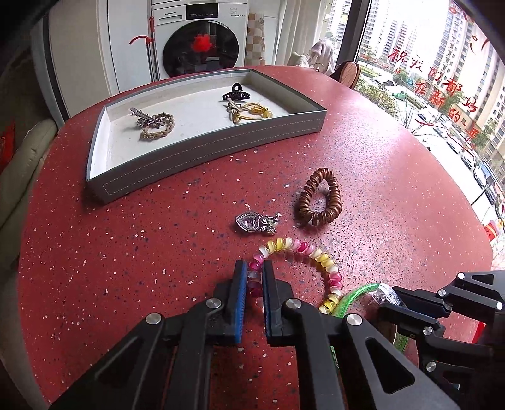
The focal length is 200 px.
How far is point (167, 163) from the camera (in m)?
0.17
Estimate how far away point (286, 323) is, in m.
0.07
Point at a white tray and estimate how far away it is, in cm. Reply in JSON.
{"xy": [214, 137], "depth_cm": 17.3}
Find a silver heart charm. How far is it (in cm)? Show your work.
Pixel: (249, 221)
Edges: (236, 221), (277, 223)
Size in the image = √((277 − 236)² + (223 − 221)²) = 41 px
True size ≈ 3.3 cm
Depth = focal length × true size ÷ size in the image = 200 × 3.3 ÷ 41 = 16.1 cm
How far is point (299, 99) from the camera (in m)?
0.26
